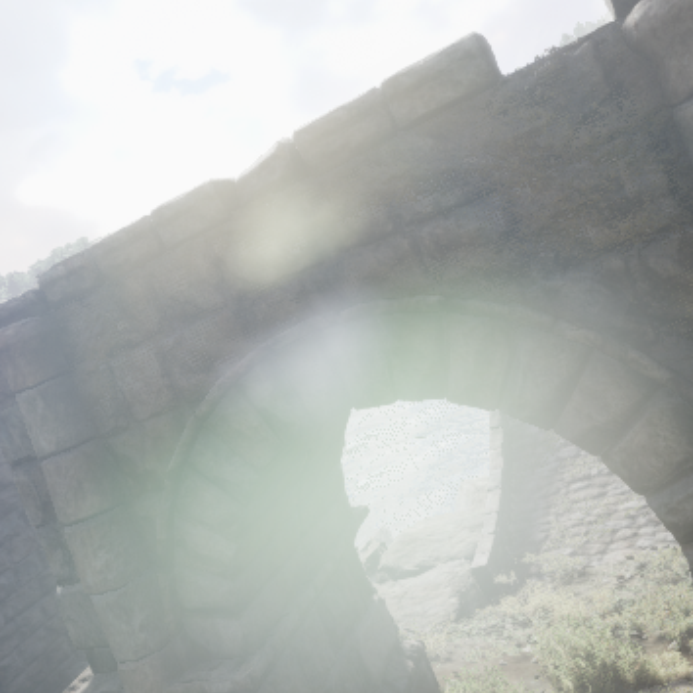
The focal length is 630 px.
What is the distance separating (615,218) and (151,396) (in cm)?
379

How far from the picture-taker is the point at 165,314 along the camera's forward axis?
16.6 ft

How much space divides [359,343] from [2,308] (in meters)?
3.51

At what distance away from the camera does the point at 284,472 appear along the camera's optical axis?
5.87m

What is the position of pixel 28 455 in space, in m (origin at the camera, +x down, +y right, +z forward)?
(1.04, -3.12, 6.00)

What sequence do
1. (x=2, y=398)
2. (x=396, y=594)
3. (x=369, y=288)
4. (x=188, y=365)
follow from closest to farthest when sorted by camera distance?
(x=369, y=288) → (x=188, y=365) → (x=2, y=398) → (x=396, y=594)

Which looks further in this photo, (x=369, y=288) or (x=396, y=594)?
(x=396, y=594)

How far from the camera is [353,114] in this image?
410 cm

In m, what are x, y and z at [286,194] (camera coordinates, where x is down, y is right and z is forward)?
(-1.12, -0.45, 4.46)

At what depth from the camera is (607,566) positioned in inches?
469

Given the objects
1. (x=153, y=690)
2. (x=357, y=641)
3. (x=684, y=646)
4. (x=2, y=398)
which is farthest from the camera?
(x=684, y=646)

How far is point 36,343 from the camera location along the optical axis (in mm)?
5359

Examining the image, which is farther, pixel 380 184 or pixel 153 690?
pixel 153 690

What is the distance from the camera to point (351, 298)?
4481mm

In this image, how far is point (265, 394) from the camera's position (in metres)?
4.88

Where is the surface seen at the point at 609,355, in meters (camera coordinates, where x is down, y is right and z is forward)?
(0.03, 1.55, 3.90)

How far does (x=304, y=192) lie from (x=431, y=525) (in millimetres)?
12836

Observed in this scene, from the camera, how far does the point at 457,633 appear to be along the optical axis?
10.4 meters

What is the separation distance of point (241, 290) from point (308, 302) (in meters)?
0.56

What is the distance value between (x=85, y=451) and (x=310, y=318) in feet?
8.36

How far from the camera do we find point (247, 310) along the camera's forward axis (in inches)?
189

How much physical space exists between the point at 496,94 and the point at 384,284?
141 centimetres

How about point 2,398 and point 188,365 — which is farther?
point 2,398
